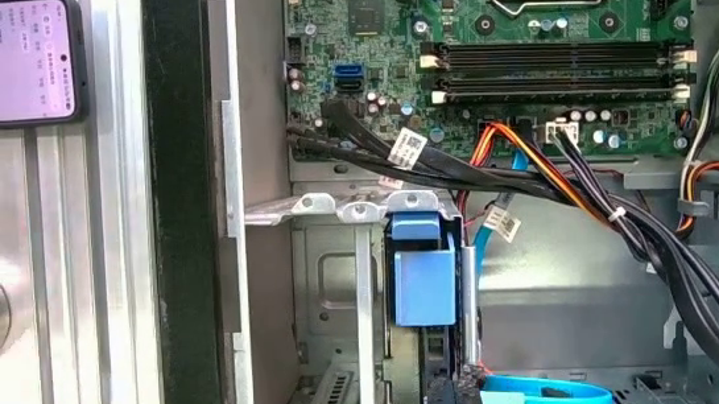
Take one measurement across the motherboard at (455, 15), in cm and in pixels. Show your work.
True size ≈ 24.4 cm
Edge pixels: (285, 15), (690, 15)
Size in the image = 690 - 285 = 405 px
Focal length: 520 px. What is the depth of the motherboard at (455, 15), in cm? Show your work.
Depth = focal length · true size / size in the image = 520 · 24.4 / 405 = 31.3 cm
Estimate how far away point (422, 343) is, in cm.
18.9
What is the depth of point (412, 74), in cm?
31.5
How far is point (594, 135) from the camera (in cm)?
31.0
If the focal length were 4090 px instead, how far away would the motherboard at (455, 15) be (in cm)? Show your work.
Depth = focal length · true size / size in the image = 4090 · 24.4 / 405 = 246.4 cm
